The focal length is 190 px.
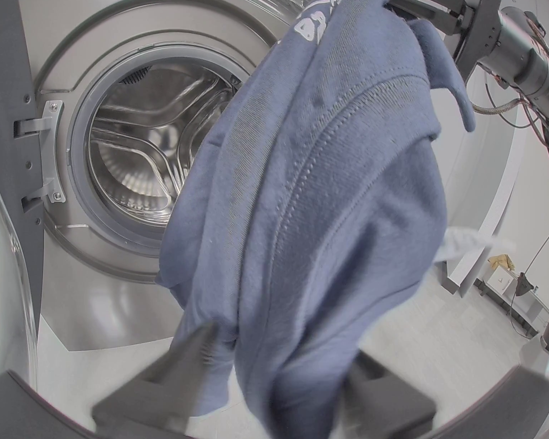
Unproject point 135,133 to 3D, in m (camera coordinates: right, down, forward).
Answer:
(-0.362, -0.232, 0.385)

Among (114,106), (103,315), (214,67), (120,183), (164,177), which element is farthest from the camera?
(164,177)

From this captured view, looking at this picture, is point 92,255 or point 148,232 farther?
point 148,232

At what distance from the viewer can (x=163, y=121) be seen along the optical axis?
1.350 ft

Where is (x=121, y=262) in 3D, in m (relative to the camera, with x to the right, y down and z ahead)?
(-0.255, 0.072, 0.249)

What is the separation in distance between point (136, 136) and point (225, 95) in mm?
278

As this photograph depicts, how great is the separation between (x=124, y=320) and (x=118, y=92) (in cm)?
54.8

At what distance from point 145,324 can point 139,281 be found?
0.464 ft

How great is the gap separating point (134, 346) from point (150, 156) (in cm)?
50.9

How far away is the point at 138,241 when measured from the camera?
0.253m

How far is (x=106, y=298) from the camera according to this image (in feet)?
0.799

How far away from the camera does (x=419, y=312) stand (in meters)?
0.857

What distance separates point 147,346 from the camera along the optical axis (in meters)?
0.354

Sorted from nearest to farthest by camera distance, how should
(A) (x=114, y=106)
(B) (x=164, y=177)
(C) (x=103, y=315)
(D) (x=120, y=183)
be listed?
(C) (x=103, y=315)
(A) (x=114, y=106)
(D) (x=120, y=183)
(B) (x=164, y=177)

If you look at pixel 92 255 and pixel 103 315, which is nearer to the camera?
pixel 92 255

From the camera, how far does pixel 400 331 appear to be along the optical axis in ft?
2.258

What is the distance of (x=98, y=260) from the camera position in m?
0.221

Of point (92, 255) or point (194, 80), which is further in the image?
point (194, 80)

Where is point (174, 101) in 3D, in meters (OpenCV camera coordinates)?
(-0.263, -0.322, 0.407)

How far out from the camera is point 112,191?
39.6cm

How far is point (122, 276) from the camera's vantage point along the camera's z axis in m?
0.251

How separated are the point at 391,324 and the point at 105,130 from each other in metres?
1.271

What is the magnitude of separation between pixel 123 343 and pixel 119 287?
204mm
